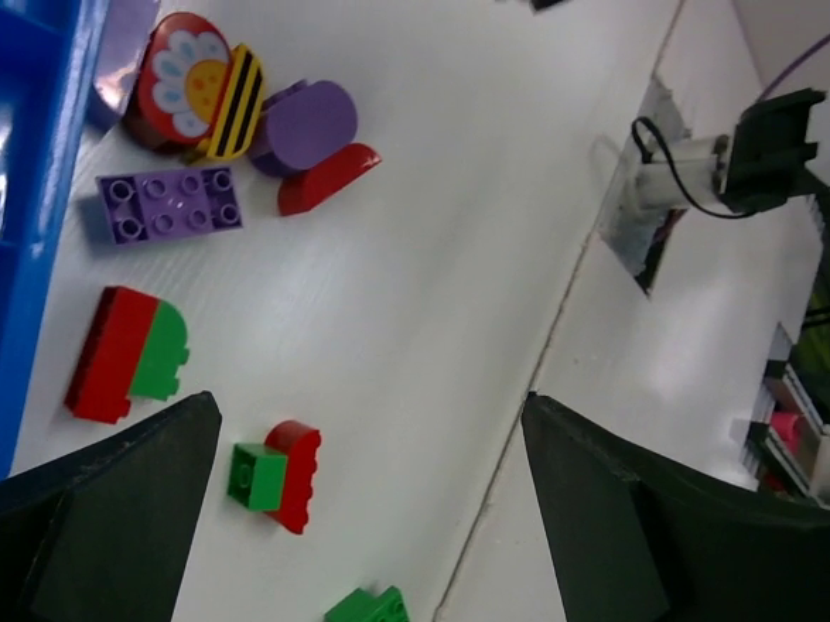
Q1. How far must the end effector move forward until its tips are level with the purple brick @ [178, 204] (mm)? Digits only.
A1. 137

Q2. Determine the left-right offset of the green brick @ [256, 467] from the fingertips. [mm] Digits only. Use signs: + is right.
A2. -68

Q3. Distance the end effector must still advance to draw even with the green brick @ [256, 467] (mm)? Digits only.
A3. 62

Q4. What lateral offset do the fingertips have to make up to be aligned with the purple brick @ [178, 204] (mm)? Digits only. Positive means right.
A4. -94

